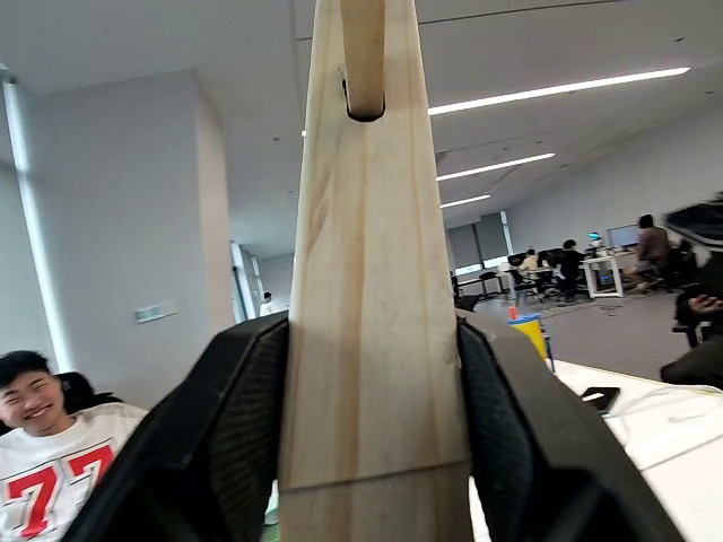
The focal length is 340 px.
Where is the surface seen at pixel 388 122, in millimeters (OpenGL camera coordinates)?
(6, 53, -103)

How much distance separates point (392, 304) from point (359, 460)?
35mm

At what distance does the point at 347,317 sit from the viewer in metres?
0.082

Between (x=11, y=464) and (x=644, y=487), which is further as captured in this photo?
(x=11, y=464)

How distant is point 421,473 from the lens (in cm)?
6.9

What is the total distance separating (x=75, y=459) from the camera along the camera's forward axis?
1.104 m

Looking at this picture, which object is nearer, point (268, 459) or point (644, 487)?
point (644, 487)

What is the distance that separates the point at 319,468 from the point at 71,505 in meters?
1.434

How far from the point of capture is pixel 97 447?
3.800 feet

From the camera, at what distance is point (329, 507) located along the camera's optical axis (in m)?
0.068

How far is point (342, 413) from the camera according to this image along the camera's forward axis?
0.074m

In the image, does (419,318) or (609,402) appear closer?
(419,318)

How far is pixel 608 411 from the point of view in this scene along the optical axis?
0.755 m

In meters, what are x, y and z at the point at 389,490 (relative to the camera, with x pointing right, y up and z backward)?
(0.004, -0.039, -0.069)

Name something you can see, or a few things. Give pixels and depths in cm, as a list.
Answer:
- wooden leg [367,294]: 8.4 cm

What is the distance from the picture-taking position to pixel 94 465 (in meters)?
1.118

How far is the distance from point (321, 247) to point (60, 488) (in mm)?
1464
